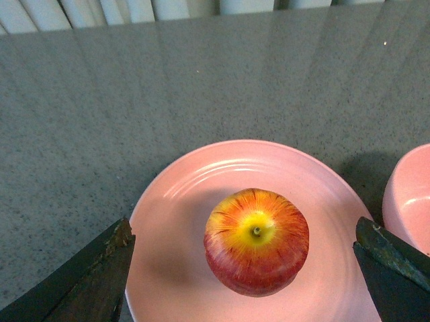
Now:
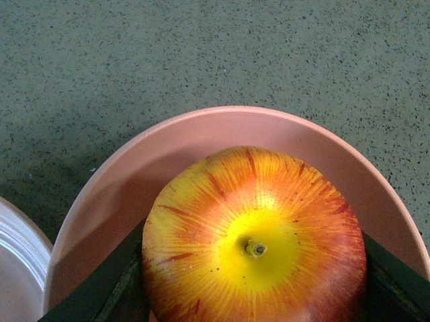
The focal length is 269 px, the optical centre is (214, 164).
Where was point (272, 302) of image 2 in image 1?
moved
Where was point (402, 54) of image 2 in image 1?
out of view
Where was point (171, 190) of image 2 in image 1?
moved
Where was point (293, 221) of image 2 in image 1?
moved
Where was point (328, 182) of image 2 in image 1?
moved
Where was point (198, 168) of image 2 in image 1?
moved
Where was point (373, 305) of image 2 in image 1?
on the gripper
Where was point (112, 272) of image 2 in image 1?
on the gripper
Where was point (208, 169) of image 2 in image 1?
moved
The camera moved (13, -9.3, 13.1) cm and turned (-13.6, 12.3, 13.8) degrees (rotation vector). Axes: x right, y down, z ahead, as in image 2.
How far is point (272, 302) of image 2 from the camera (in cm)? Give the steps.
Match in image 1: it moved, so can't triangulate
Depth ≈ 6.5 cm
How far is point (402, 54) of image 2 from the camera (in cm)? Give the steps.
Match in image 1: out of view, so can't triangulate
Depth ≈ 21.0 cm
